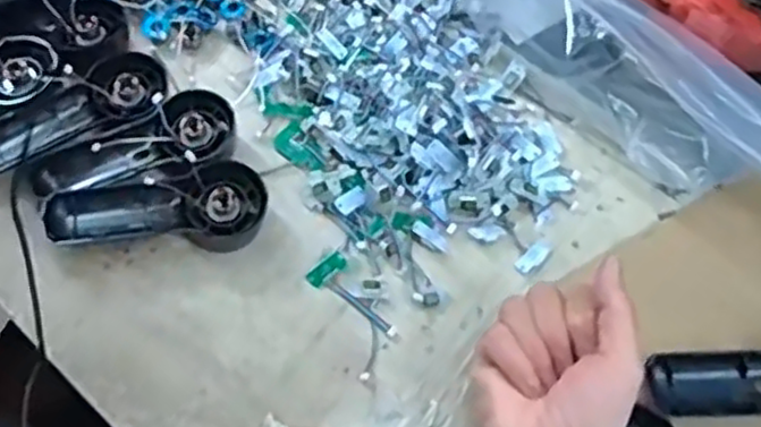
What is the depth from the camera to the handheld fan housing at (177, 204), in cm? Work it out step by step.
Opposite edges: (44, 207), (267, 206)
True span parallel to the image plane ≈ 15.8 cm
Apparent span = √((267 - 44)² + (207 - 206)²) = 223 px
Focal length ≈ 770 px
Depth = focal length × true span / apparent span = 770 × 15.8 / 223 = 54.6 cm
